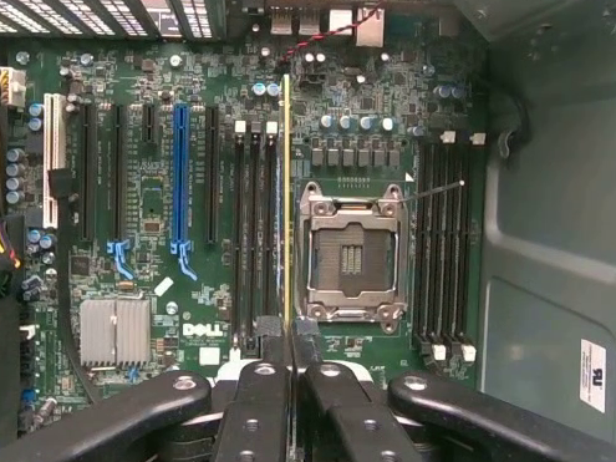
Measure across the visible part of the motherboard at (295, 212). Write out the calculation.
Actual span ~ 30.7 cm
Endpoints: (28, 228), (481, 201)
Span in pixels = sqrt((481 - 28)**2 + (228 - 201)**2) = 454 px
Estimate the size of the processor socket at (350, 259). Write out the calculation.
Actual span ~ 8.3 cm
Endpoints: (349, 321), (353, 198)
Span in pixels = sqrt((353 - 349)**2 + (321 - 198)**2) = 123 px
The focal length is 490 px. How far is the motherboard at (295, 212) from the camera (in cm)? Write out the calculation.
Distance = focal length * actual span / span in pixels = 490 * 30.7 / 454 = 33.1 cm
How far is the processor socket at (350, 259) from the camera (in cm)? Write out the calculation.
Distance = focal length * actual span / span in pixels = 490 * 8.3 / 123 = 33.1 cm
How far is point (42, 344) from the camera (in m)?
0.328
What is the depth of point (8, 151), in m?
0.315
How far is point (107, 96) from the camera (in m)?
0.324
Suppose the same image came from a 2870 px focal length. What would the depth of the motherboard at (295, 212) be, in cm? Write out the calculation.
Distance = focal length * actual span / span in pixels = 2870 * 30.7 / 454 = 194.1 cm
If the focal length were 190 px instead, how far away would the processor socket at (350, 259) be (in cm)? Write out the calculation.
Distance = focal length * actual span / span in pixels = 190 * 8.3 / 123 = 12.8 cm
